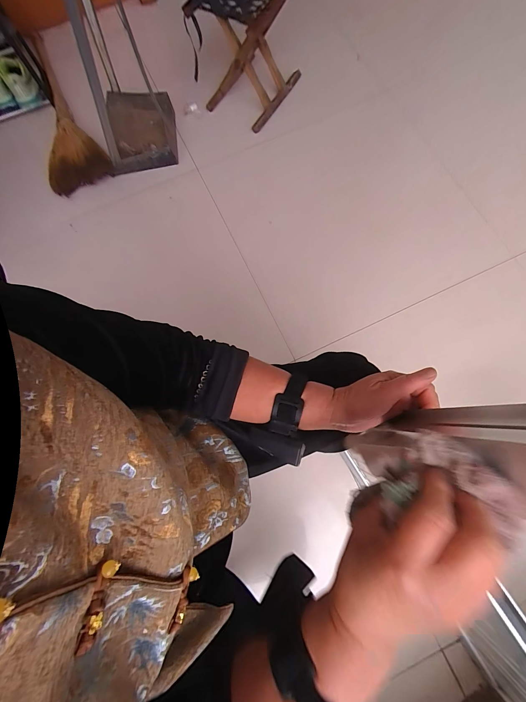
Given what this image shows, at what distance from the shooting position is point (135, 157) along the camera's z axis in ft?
3.62

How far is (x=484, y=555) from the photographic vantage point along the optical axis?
0.574 feet

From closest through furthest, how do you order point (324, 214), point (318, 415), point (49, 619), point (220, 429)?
point (49, 619), point (318, 415), point (220, 429), point (324, 214)

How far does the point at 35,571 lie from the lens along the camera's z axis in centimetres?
16.1

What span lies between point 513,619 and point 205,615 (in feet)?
1.24

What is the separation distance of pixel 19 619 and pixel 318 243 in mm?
1558

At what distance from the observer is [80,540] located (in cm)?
19.9

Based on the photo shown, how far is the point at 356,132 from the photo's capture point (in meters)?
1.22

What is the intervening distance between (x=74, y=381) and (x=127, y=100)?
1.45m

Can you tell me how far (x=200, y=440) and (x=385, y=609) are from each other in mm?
261

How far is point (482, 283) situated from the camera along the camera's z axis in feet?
3.19

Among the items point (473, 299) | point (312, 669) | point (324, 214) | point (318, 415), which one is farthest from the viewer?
point (324, 214)

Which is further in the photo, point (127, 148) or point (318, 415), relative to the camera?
point (127, 148)

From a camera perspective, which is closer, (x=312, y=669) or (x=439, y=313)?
(x=312, y=669)

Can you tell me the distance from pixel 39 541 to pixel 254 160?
1437 mm

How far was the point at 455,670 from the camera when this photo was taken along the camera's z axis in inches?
27.70

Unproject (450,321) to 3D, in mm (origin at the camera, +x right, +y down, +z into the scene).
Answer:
(683, -106, 1049)

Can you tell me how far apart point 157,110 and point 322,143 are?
680 mm

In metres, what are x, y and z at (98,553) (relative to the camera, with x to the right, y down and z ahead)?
(-0.122, 0.150, 0.213)

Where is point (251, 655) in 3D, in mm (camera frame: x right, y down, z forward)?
(-10, 269, 254)

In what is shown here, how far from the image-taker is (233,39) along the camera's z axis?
1.12 m

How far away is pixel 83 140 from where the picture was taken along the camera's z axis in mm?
1116

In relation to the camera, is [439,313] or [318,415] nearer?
[318,415]
